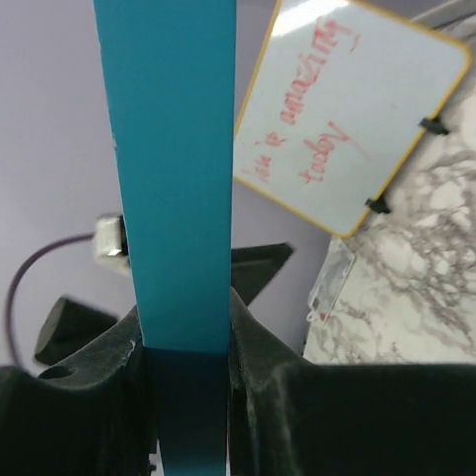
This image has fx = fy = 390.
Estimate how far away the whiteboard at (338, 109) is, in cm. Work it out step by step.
True size ≈ 27.9 cm
Edge pixels: (256, 68), (414, 147)
Size in pixels = sqrt((414 - 256)^2 + (147 - 68)^2) = 177 px
Distance from the camera = focal length * true size / size in pixels = 390 * 27.9 / 177 = 61.5 cm
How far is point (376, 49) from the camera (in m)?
0.541
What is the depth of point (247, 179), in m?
0.760
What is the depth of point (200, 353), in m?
0.090
